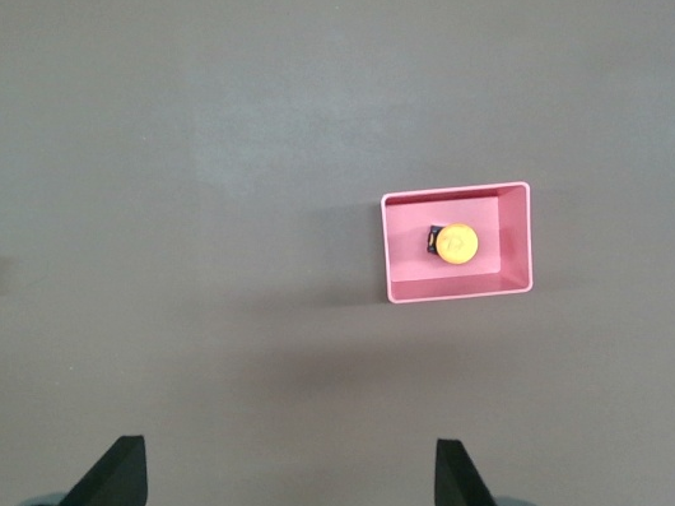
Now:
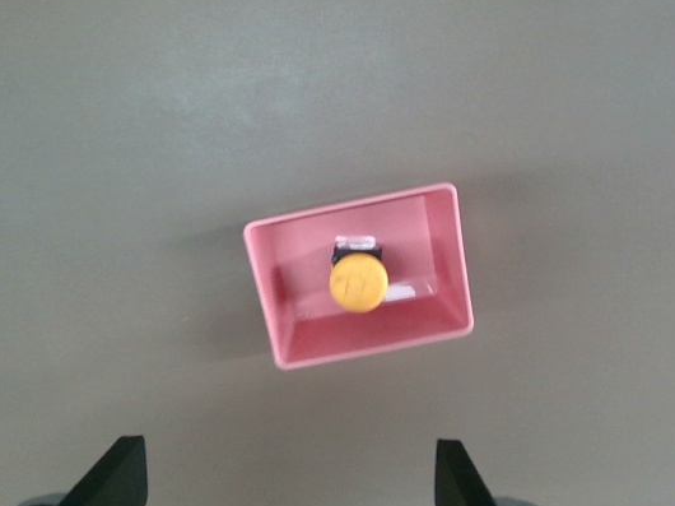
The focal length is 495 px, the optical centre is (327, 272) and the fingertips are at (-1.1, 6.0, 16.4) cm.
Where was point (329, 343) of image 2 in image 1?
[427, 289]
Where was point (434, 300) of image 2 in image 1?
[499, 273]
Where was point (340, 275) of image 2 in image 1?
[446, 236]
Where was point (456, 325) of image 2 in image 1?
[519, 286]
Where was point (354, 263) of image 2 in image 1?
[456, 228]
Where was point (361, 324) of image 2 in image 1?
[449, 280]
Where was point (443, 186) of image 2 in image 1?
[520, 184]
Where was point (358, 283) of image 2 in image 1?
[457, 243]
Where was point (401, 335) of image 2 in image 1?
[479, 290]
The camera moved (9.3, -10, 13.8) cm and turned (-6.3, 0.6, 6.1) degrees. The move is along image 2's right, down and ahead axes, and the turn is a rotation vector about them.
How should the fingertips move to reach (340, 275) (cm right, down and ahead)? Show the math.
Same point in image 1: (446, 236)
Lens distortion: small
Without the rotation = (446, 236) rotated by (6.3, -0.6, -6.1) degrees = (435, 168)
Shift in y = 168 - 275 = -107 px
Pixels from centre = 168 - 272 = -104 px
Depth = (focal length * move down - pixels from centre * move ahead) / shift = (495 * (-10) - (-104) * 13.8) / (-107) = (-4950 - (-1435.2)) / (-107) = -3514.8 / (-107) = 32.8 cm
Right of the camera = (x - centre x) * depth / focal length = (340 - 327) * 32.8 / 495 = 0.9 cm
Down from the camera = (y - centre y) * depth / focal length = (275 - 272) * 32.8 / 495 = 0.2 cm
Offset = (right, down, depth) - fingertips = (0.9, 0.2, 32.8) - (-1.1, 6.0, 16.4) = (2.0, -5.8, 16.4) cm
Between the fingers? no
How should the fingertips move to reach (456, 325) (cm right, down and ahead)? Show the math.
Same point in image 1: (519, 286)
Lens distortion: small
Without the rotation = (519, 286) rotated by (6.3, -0.6, -6.1) degrees = (512, 211)
Shift in y = 211 - 325 = -114 px
Pixels from centre = 211 - 272 = -61 px
Depth = (focal length * move down - pixels from centre * move ahead) / shift = (495 * (-10) - (-61) * 13.8) / (-114) = (-4950 - (-841.8)) / (-114) = -4108.2 / (-114) = 36.0 cm
Right of the camera = (x - centre x) * depth / focal length = (456 - 327) * 36.0 / 495 = 9.4 cm
Down from the camera = (y - centre y) * depth / focal length = (325 - 272) * 36.0 / 495 = 3.9 cm
Offset = (right, down, depth) - fingertips = (9.4, 3.9, 36.0) - (-1.1, 6.0, 16.4) = (10.5, -2.1, 19.6) cm
Between the fingers? no
